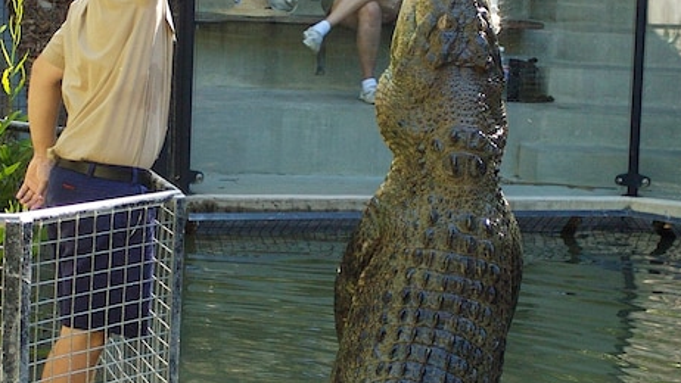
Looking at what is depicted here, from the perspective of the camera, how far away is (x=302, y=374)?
6.07 metres

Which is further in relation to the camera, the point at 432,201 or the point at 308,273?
the point at 308,273

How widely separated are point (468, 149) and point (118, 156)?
3.58 feet

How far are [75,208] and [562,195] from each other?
521 centimetres

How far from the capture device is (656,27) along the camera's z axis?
29.5 feet

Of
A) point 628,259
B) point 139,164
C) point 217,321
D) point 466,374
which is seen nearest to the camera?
point 466,374

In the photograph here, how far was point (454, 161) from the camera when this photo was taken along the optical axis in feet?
13.0

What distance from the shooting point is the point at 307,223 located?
859 cm

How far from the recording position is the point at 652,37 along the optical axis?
29.6 feet

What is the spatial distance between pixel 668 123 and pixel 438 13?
5289 millimetres

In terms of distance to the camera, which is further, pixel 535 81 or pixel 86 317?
pixel 535 81

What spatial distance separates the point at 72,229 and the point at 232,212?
12.9 feet

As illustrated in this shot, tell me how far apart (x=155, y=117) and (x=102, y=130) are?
0.53 ft

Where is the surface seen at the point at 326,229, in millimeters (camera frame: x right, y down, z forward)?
(-71, 192, 8590)

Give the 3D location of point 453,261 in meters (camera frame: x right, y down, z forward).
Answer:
(0.26, 0.16, 3.91)

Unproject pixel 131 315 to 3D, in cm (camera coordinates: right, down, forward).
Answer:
(-57, 34, 460)

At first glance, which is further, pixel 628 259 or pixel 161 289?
pixel 628 259

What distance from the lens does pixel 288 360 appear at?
6.26m

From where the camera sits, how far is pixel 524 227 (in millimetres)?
8789

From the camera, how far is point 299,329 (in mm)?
6709

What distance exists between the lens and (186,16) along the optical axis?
868 centimetres

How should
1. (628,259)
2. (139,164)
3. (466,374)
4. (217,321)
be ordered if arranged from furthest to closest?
(628,259)
(217,321)
(139,164)
(466,374)

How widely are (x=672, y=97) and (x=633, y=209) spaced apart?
2.18 feet
